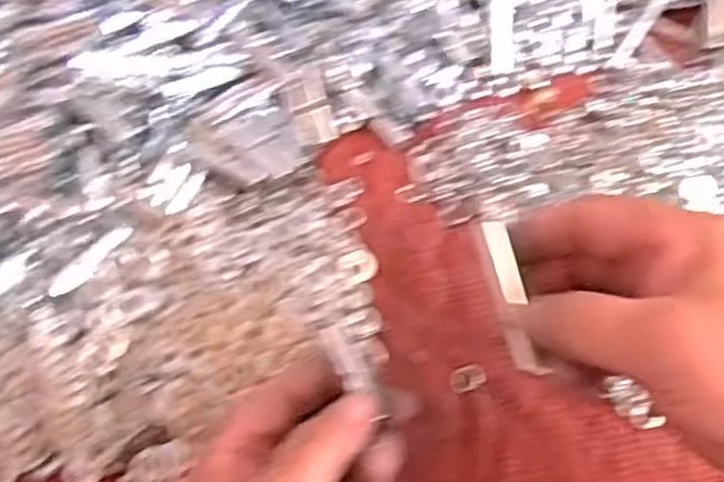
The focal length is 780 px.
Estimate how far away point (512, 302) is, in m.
0.30
